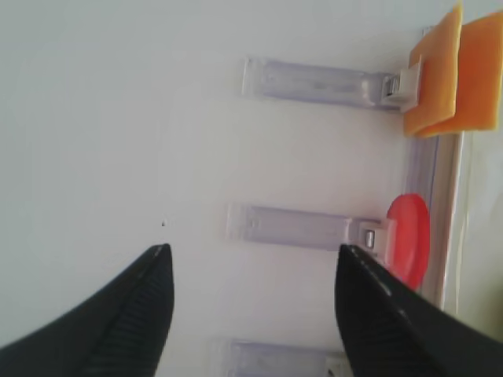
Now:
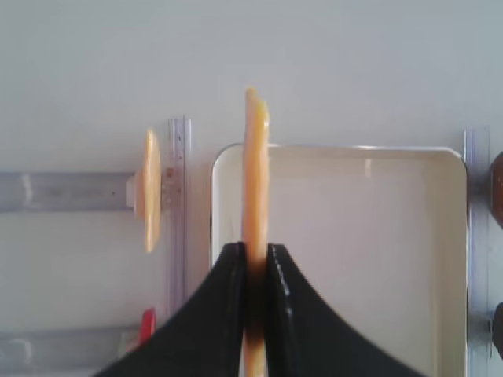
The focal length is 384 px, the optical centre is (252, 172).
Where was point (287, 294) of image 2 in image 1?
on the gripper
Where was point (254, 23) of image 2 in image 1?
out of view
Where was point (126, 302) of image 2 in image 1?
[367, 191]
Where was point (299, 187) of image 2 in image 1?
out of view
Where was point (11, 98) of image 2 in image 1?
out of view
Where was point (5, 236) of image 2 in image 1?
[275, 117]
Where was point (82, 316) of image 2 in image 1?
[329, 196]
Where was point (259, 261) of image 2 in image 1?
moved
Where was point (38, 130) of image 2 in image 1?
[310, 29]
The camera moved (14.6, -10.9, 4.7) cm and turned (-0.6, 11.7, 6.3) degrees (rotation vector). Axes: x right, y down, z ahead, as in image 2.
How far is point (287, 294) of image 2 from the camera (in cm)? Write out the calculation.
In image 1: it moves with the camera, so can't triangulate
Depth ~ 8.6 cm
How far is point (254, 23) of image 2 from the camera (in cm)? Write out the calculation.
In image 1: out of view, so can't triangulate
Depth ~ 36.6 cm
